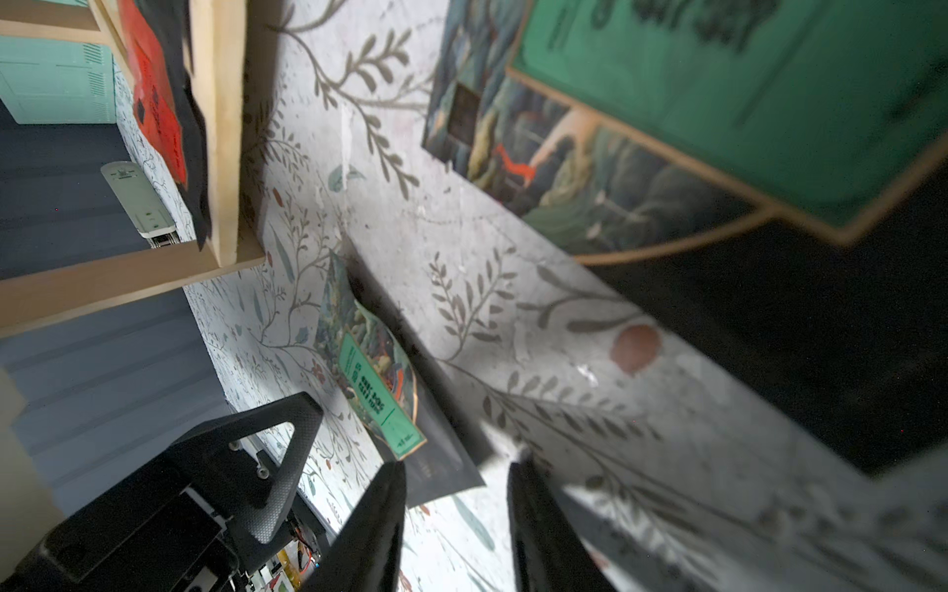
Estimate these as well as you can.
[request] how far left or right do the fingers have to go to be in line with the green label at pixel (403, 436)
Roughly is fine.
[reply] Left 2 cm.
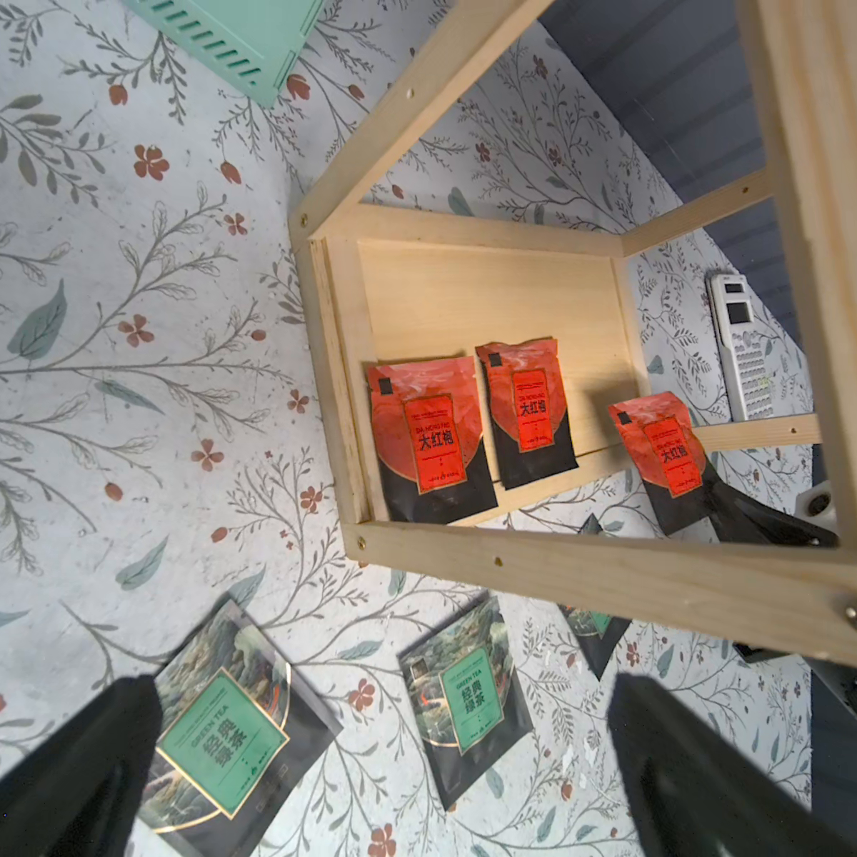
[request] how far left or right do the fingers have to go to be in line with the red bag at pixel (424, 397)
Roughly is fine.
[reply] Right 3 cm.
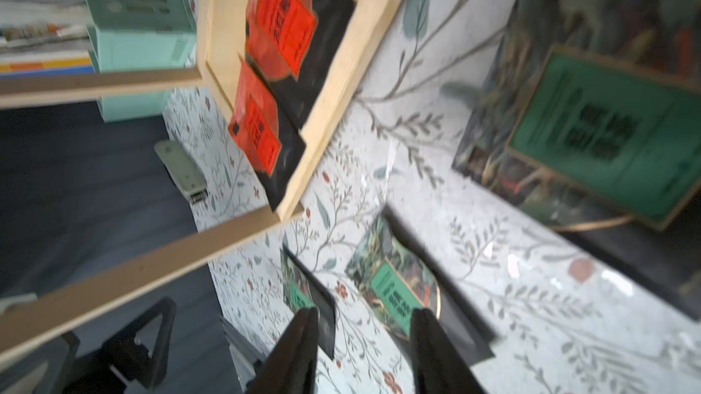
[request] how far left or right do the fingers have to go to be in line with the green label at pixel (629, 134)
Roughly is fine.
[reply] Right 8 cm.
